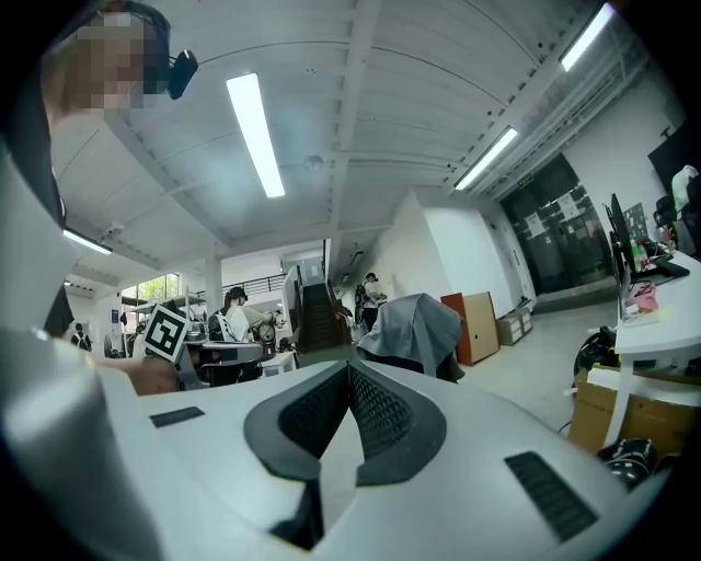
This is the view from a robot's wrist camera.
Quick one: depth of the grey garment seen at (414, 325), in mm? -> About 724 millimeters
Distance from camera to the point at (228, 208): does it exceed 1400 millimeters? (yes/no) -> Yes
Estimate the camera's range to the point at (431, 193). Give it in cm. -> About 253.6 centimeters
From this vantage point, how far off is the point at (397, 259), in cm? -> About 353.2 centimeters
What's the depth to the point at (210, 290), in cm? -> About 250.8 centimeters
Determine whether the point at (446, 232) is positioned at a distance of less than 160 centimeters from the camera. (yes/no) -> No
